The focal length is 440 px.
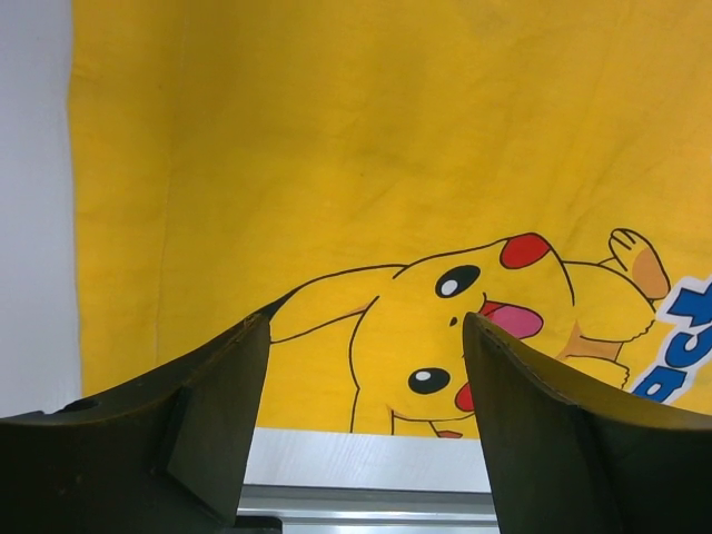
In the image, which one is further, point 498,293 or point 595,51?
point 498,293

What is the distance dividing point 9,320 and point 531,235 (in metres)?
0.305

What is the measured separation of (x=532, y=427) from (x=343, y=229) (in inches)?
6.72

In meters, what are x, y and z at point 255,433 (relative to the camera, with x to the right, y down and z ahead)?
(-0.076, 0.119, 0.311)

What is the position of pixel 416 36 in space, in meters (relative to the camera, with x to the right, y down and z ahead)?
(0.026, -0.109, 0.203)

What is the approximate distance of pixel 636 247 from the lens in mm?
283

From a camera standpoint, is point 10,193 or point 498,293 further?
point 498,293

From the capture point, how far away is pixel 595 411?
6.9cm

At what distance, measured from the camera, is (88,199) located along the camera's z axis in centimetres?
21.5

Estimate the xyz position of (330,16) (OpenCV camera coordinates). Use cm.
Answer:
(-1.4, -11.3, 19.4)

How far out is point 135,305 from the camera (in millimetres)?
246

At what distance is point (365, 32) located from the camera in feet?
0.653

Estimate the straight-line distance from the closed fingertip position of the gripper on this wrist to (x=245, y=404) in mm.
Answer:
48

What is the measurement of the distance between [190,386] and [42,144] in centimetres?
18.2

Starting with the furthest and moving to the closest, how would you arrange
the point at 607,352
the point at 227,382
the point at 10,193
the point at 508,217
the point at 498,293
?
the point at 607,352, the point at 498,293, the point at 508,217, the point at 10,193, the point at 227,382

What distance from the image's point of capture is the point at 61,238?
22.2cm

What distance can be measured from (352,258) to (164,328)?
0.390 feet

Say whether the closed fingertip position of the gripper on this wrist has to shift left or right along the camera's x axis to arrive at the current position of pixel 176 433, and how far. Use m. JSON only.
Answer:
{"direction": "left", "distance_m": 0.035}

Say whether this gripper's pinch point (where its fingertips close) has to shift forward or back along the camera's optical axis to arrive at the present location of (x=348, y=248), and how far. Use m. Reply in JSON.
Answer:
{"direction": "forward", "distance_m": 0.100}

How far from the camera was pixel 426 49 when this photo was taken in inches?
8.14

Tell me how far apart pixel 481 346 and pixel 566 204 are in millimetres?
170

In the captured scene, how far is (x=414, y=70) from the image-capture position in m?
0.210

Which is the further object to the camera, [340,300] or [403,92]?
[340,300]

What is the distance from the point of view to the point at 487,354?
0.119 metres

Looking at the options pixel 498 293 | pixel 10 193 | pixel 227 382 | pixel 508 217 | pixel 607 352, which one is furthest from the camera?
pixel 607 352

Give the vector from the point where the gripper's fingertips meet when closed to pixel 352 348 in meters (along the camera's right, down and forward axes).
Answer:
(-0.007, 0.034, 0.135)
